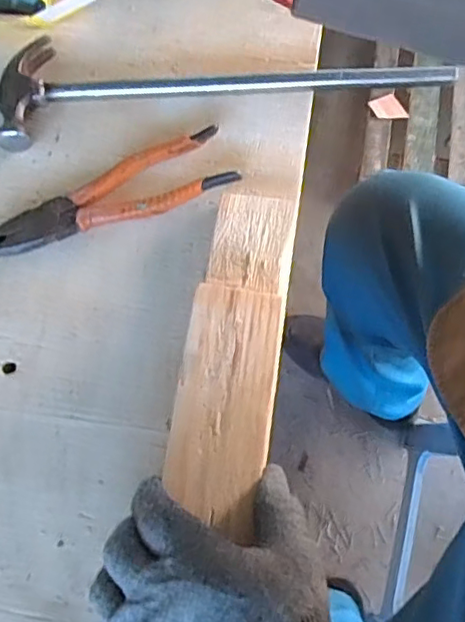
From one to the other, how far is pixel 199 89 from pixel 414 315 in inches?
10.82

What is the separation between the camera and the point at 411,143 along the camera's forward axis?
3.224 feet

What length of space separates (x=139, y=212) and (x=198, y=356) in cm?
12.5

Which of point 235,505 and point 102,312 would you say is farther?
point 102,312

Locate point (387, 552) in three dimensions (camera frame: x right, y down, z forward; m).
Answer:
(0.239, 0.370, 0.897)

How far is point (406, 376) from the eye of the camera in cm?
76.3

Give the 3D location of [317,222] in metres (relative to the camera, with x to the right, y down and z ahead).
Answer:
(0.155, -0.161, 1.040)

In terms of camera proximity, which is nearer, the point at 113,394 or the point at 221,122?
the point at 113,394

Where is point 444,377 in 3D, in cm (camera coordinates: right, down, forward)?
(17.6, 5.4, 47.5)

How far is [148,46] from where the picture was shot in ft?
1.61

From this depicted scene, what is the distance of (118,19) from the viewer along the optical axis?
497mm

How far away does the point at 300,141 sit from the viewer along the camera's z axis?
44.8 centimetres

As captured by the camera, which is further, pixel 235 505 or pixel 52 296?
pixel 52 296

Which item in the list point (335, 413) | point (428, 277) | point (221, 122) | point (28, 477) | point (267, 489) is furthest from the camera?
point (335, 413)

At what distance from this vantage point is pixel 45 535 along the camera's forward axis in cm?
37.6

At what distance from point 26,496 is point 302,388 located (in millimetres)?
653

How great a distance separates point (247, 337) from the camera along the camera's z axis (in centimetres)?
37.9

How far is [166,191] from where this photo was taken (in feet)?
1.42

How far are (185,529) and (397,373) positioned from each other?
0.52 m

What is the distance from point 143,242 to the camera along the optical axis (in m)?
0.43

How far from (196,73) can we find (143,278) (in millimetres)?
188

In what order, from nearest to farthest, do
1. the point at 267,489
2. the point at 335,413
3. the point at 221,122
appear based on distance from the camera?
the point at 267,489 → the point at 221,122 → the point at 335,413

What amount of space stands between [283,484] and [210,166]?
0.24 m
